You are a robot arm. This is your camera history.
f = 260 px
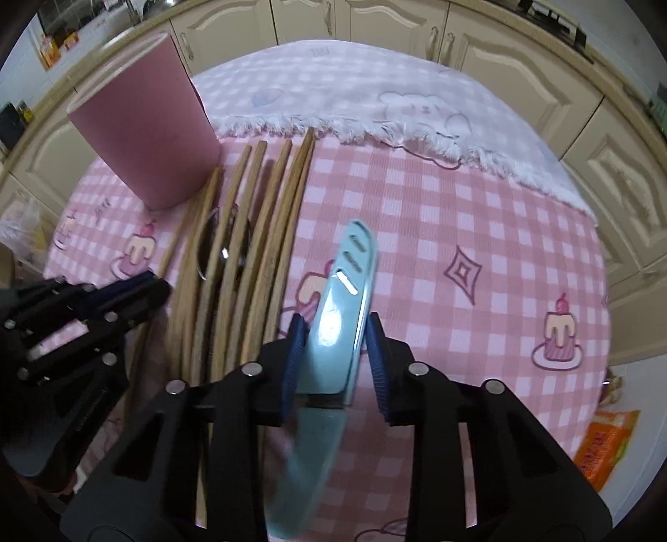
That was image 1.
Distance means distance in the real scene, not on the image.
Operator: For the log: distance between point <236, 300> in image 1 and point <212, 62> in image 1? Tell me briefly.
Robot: Straight line: 113.9 cm.
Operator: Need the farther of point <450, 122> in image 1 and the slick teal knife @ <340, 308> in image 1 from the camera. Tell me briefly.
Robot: Point <450, 122> in image 1 is farther.
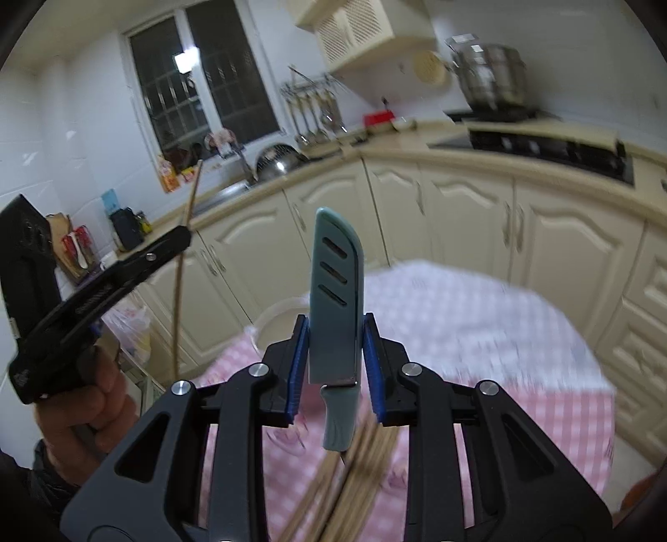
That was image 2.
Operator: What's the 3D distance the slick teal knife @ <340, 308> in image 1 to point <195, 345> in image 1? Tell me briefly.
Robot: It's about 8.2 cm.
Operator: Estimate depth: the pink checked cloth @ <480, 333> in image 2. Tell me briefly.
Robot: 27.8 cm, roughly.
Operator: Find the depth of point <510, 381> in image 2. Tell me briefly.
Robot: Looks like 20.8 cm.
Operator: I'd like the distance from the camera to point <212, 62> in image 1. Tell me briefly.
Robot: About 75.5 cm from the camera.
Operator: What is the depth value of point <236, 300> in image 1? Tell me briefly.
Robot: It's 12.8 cm away.
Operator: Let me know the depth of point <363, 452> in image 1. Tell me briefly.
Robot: 10.0 cm.
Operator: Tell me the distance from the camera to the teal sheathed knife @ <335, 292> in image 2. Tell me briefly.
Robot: Its depth is about 10.9 cm.
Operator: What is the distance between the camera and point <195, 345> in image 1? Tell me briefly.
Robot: Estimated at 12.0 cm.
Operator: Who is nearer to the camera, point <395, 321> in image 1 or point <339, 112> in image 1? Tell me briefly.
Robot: It looks like point <395, 321> in image 1 is nearer.
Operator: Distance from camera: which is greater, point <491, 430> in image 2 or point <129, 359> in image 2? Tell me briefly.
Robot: It's point <129, 359> in image 2.
